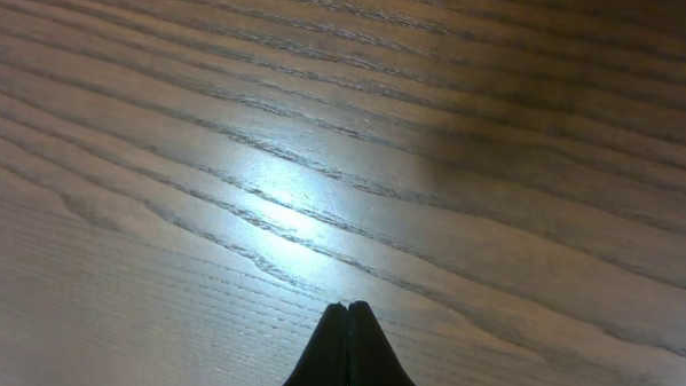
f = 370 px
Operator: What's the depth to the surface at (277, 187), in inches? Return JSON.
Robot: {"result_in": 5.3}
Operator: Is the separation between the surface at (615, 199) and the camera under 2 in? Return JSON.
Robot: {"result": false}
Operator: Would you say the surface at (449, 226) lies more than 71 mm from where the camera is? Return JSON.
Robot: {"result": true}
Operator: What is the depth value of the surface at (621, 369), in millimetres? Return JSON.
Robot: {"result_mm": 134}
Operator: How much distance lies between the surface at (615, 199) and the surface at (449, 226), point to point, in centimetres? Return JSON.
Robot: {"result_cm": 4.9}
